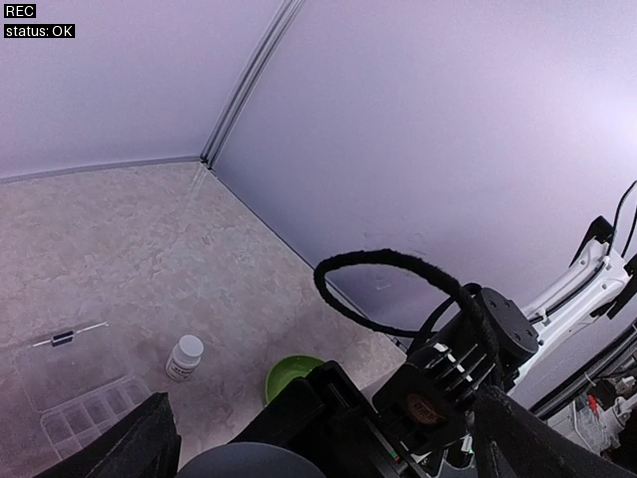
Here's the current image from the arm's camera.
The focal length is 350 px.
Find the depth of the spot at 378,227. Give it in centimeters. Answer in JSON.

{"estimate_cm": 73.0}

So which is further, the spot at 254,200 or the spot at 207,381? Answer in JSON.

{"estimate": "spot at 254,200"}

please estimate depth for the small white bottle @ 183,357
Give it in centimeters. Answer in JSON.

{"estimate_cm": 34.8}

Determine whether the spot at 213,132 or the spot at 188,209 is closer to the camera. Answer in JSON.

{"estimate": "spot at 188,209"}

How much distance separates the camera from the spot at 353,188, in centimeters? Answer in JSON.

{"estimate_cm": 73.5}

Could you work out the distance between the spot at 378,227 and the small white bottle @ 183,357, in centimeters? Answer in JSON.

{"estimate_cm": 49.3}

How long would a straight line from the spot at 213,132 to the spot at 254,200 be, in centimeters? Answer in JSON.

{"estimate_cm": 20.4}

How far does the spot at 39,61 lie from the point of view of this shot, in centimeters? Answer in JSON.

{"estimate_cm": 35.6}

